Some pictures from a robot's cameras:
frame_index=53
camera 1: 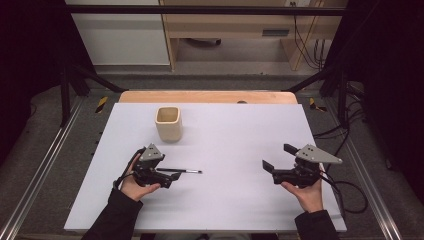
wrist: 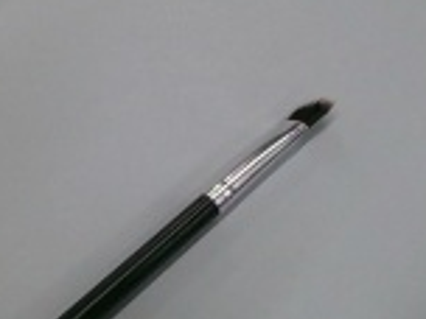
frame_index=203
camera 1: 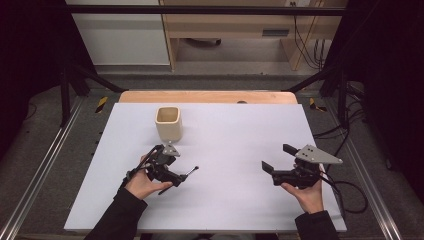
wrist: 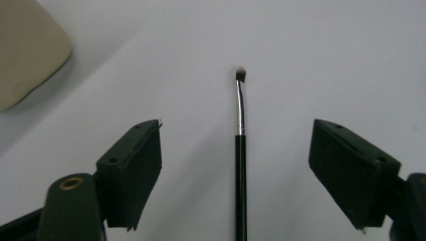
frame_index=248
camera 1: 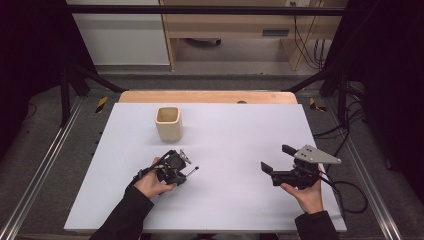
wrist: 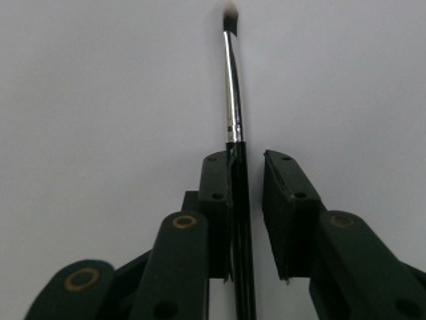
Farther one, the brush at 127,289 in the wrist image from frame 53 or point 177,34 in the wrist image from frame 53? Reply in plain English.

Ranking the brush at 127,289 in the wrist image from frame 53 and point 177,34 in the wrist image from frame 53 by depth, the farther comes out as point 177,34 in the wrist image from frame 53.

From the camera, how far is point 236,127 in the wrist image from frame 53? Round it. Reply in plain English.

In camera coordinates, point 236,127 in the wrist image from frame 53 has a depth of 19 cm.

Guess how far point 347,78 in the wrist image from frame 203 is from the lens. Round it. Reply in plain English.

The distance between the lens and point 347,78 in the wrist image from frame 203 is 17 cm.

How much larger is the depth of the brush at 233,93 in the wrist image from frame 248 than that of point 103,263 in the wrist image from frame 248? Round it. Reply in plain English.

Along the depth axis, the brush at 233,93 in the wrist image from frame 248 lies beyond point 103,263 in the wrist image from frame 248 by 5 cm.

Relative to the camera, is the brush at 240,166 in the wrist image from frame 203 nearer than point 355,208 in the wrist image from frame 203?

nope

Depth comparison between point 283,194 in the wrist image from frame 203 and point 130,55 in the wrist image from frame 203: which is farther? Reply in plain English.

Ranking point 283,194 in the wrist image from frame 203 and point 130,55 in the wrist image from frame 203 by depth, the farther comes out as point 130,55 in the wrist image from frame 203.

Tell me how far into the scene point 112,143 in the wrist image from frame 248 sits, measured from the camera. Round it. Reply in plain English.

The image puts point 112,143 in the wrist image from frame 248 at a depth of 11 cm.

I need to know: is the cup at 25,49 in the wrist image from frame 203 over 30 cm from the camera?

nope

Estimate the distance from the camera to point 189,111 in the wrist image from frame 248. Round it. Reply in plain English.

Looking through the camera, point 189,111 in the wrist image from frame 248 is about 11 cm away.

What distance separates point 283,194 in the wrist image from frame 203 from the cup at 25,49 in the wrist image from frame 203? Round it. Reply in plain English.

Straight-line distance, point 283,194 in the wrist image from frame 203 to the cup at 25,49 in the wrist image from frame 203: 19 cm.

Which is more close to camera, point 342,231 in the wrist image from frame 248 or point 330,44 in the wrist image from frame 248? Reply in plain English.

Measured from the camera, the closer of point 342,231 in the wrist image from frame 248 and point 330,44 in the wrist image from frame 248 is point 342,231 in the wrist image from frame 248.

